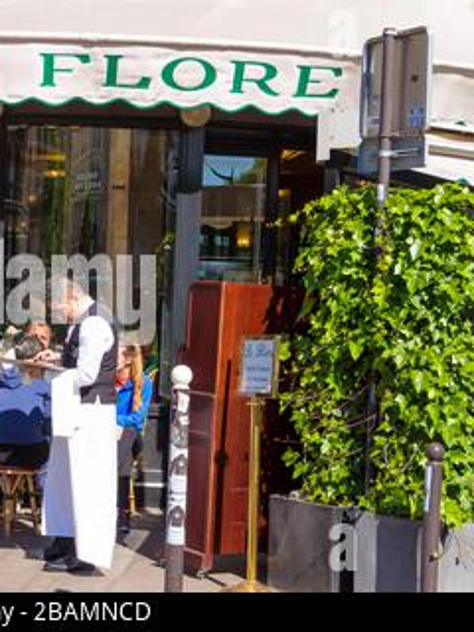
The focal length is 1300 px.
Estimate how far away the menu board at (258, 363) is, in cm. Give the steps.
Edges: (261, 336), (257, 396)
Physical span ≈ 32.5 cm
Span in the image = √((261 - 257)² + (396 - 336)²) = 60 px
Distance from the camera = focal length × physical span / span in the image = 1300 × 32.5 / 60 = 704.2 cm
